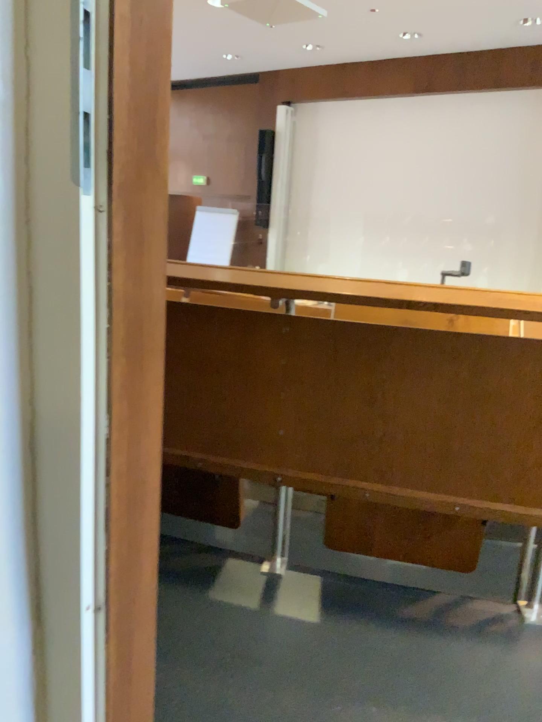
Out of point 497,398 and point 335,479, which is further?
point 335,479

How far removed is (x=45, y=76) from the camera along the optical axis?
47 centimetres

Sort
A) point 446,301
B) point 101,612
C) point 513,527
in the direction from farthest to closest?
point 513,527 → point 446,301 → point 101,612

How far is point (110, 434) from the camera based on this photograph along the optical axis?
1.88 feet

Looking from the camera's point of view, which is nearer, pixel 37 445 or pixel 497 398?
pixel 37 445

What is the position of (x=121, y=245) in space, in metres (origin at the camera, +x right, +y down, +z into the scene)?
(-0.13, -0.10, 0.54)

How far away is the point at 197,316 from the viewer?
147cm

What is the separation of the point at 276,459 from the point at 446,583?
2.85ft

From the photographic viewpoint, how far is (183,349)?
1.52 meters

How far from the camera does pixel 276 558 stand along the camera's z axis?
5.33 ft

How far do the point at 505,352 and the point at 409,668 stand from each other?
0.71 metres

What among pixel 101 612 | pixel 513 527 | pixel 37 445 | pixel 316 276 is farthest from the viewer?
pixel 513 527

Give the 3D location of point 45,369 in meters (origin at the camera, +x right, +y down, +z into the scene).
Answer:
(-0.20, 0.01, 0.53)

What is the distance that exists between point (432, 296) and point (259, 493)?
1004 mm

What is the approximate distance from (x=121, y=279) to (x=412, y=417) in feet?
3.30

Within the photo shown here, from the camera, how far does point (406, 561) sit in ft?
5.53

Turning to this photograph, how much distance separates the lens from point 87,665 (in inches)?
23.9

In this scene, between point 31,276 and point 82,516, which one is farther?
point 82,516

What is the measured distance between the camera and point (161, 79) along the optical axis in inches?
22.5

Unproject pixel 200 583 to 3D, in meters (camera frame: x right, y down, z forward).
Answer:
(-0.17, 0.57, 1.50)

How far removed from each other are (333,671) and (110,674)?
74 cm

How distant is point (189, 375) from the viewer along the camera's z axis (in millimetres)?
1533

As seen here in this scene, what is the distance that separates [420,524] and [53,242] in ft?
4.42
